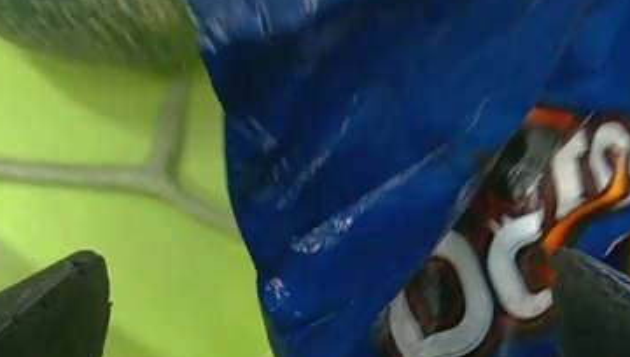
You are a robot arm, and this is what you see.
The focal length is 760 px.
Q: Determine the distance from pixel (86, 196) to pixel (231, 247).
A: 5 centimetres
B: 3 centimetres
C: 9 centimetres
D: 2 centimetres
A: A: 5 centimetres
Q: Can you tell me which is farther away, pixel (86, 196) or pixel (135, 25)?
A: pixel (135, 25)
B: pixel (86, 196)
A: B: pixel (86, 196)
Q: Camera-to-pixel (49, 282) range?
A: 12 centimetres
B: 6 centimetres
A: A: 12 centimetres
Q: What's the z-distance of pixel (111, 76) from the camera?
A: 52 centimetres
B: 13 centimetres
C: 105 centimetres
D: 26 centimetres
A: D: 26 centimetres
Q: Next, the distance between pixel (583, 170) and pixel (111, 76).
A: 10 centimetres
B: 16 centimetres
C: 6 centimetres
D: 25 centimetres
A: B: 16 centimetres
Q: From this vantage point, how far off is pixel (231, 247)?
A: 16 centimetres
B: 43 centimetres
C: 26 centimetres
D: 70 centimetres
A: C: 26 centimetres
